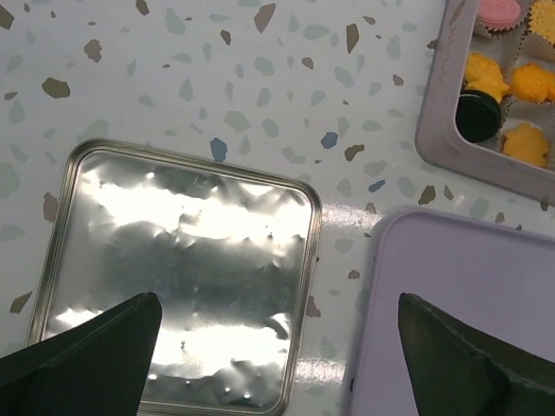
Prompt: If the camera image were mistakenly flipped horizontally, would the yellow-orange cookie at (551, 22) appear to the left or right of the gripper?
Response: left

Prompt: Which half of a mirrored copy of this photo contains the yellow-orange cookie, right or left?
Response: left

